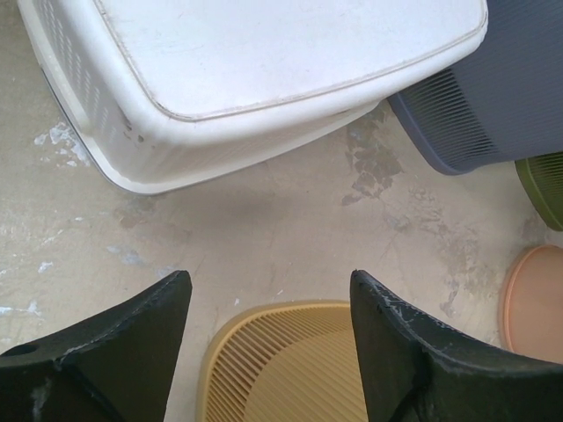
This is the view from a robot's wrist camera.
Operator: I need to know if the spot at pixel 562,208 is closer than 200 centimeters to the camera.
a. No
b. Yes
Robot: b.
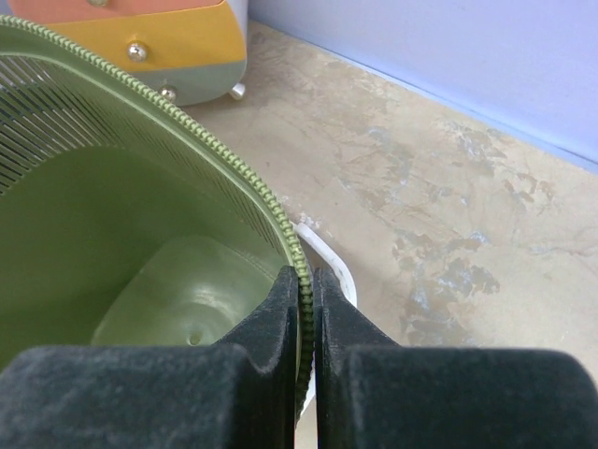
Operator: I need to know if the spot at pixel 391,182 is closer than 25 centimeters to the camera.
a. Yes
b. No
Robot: b.
